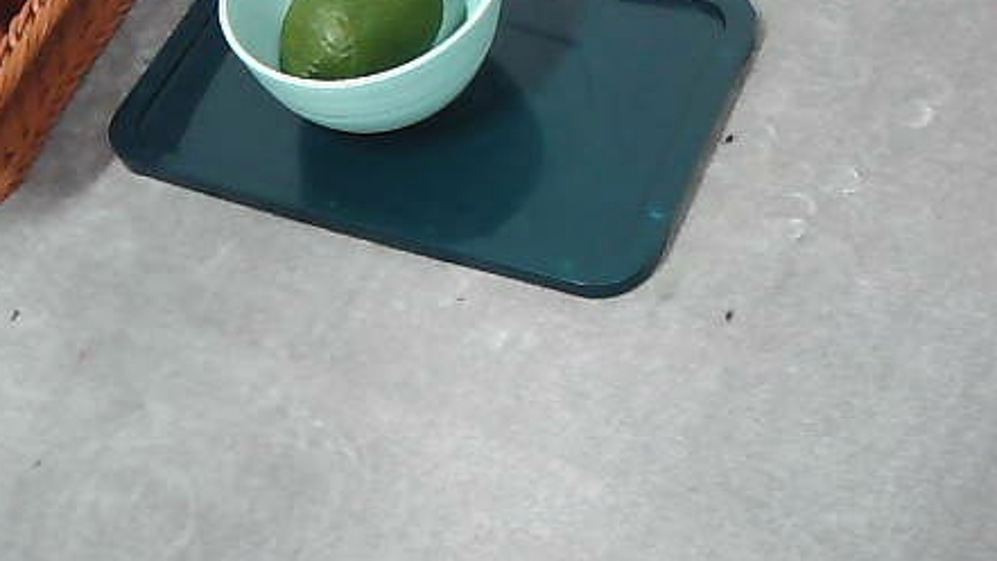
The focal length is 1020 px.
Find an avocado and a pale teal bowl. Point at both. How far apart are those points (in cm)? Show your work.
Avocado: at (365, 10), depth ≈ 41.3 cm
Pale teal bowl: at (378, 84), depth ≈ 39.0 cm
Difference in the image plane ≈ 3.8 cm
Depth difference = 41.3 - 39.0 = 2.3 cm
Straight-line distance = sqrt(difference in the image plane^2 + depth difference^2) = sqrt(3.8^2 + 2.3^2) = 4.4 cm
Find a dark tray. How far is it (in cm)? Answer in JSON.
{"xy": [602, 130], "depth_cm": 42.6}
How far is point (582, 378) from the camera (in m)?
0.378
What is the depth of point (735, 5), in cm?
43.6
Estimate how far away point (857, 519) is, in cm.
33.4
